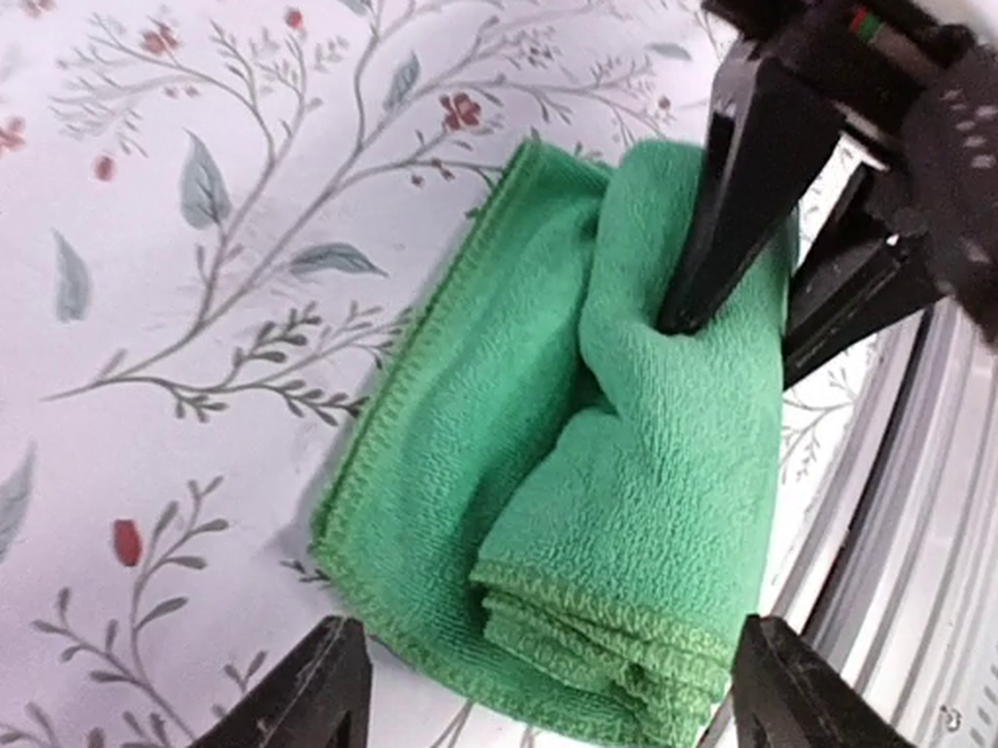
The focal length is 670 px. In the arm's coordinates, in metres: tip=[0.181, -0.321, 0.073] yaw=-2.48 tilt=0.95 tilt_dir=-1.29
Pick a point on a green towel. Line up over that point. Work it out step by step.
Green towel: at (545, 514)
Spot straight below the gripper: (443, 629)
Gap right in the picture ≈ 0.015 m
Gap up in the picture ≈ 0.025 m
Picture right, in the arm's axes = (cos(yaw), sin(yaw)) = (cos(-2.48), sin(-2.48)) = (-0.789, -0.614)
Picture up, in the arm's axes = (-sin(yaw), cos(yaw)) = (0.614, -0.789)
Move = gap right · picture right + gap up · picture up = 0.015 · (-0.789, -0.614) + 0.025 · (0.614, -0.789) = (0.004, -0.029) m
Goal = tip + move = (0.181, -0.321) + (0.004, -0.029) = (0.185, -0.350) m
Length of the move = √(0.004² + (-0.029)²) = 0.029 m
Lined up before moving (within 0.02 m)? 0.029 ≥ 0.02, so no
